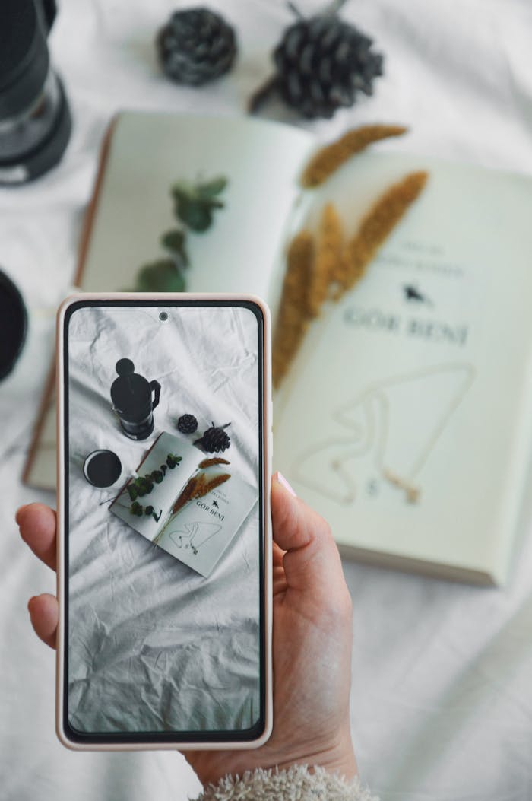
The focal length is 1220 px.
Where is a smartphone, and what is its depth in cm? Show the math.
Position in the image: (163, 520)
Opposite edges: (163, 745), (166, 293)
Apparent size = sqrt((166 - 163)^2 + (745 - 293)^2) = 452 px
Actual size: about 17.2 cm
Depth = focal length * actual size / apparent size = 1220 * 17.2 / 452 = 46.4 cm
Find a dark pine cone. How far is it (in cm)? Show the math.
Position in the image: (322, 66)
Opposite edges: (252, 99), (372, 42)
Apparent size = sqrt((372 - 252)^2 + (99 - 42)^2) = 133 px
Actual size: about 6.4 cm
Depth = focal length * actual size / apparent size = 1220 * 6.4 / 133 = 58.7 cm
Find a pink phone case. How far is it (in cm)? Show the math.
Position in the image: (267, 513)
Opposite edges: (168, 747), (171, 292)
Apparent size = sqrt((171 - 168)^2 + (747 - 292)^2) = 455 px
Actual size: about 17.2 cm
Depth = focal length * actual size / apparent size = 1220 * 17.2 / 455 = 46.1 cm
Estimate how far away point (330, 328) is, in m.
0.58
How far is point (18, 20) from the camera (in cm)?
50.1
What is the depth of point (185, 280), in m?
0.58
